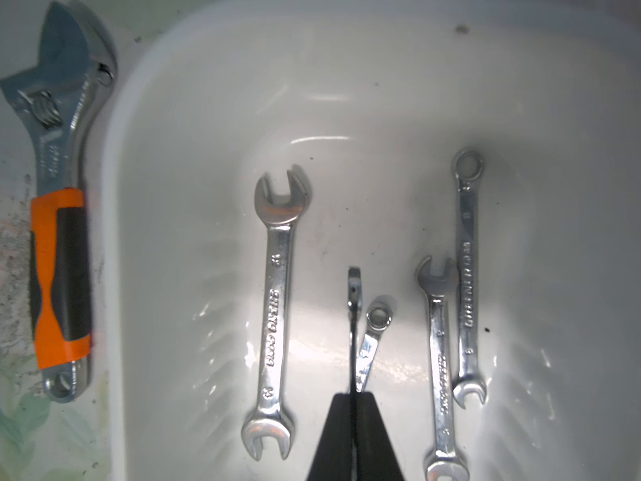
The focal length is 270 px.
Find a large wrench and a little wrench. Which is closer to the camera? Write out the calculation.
Large wrench: at (267, 421), depth ≈ 15.5 cm
Little wrench: at (469, 164), depth ≈ 12.8 cm
Comparison: 12.8 < 15.5
Closer: little wrench
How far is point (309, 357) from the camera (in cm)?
15.0
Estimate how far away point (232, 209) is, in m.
0.140
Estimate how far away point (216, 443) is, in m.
0.148
